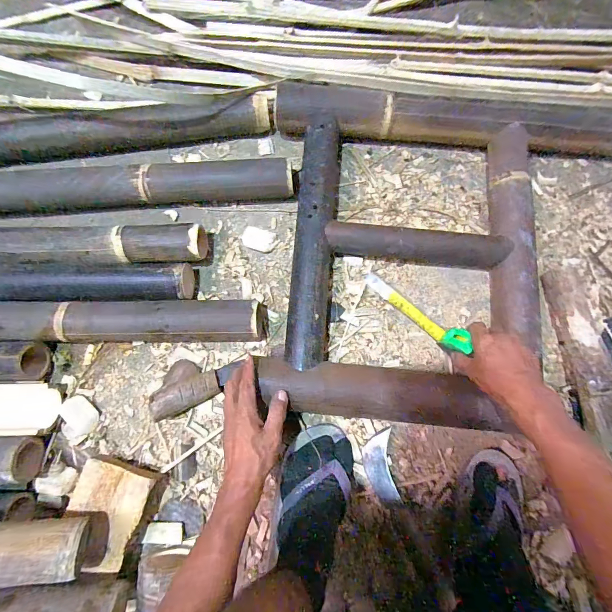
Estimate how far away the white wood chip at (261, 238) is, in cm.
63.5
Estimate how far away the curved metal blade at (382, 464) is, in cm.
54.4
